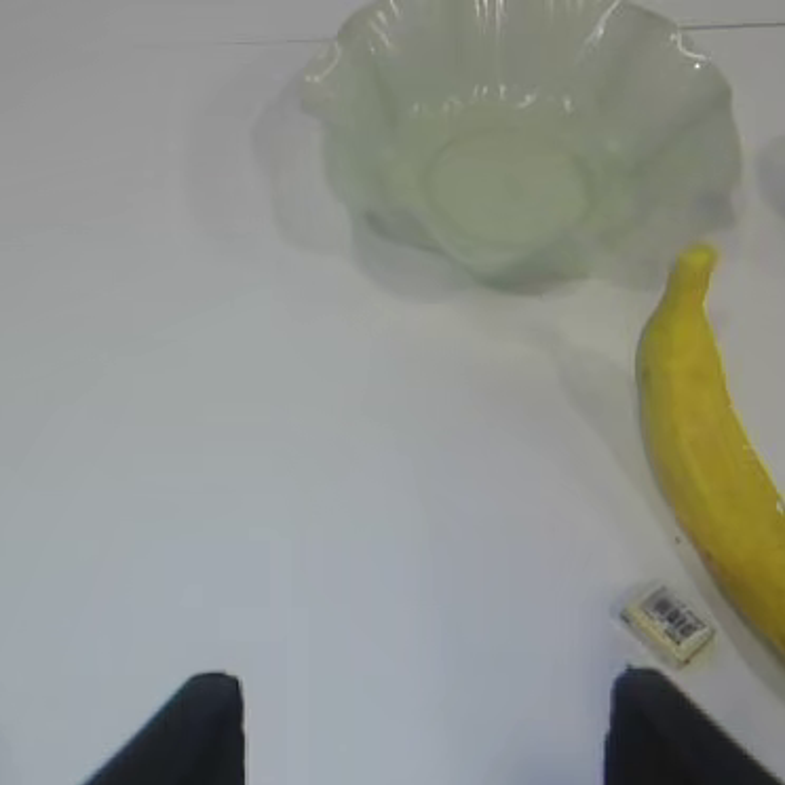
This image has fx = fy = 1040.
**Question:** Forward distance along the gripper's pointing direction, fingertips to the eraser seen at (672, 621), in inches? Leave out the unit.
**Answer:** 10.8

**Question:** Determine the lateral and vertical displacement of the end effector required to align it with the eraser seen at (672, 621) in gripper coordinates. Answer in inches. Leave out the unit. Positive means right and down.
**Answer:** [4.1, 5.4]

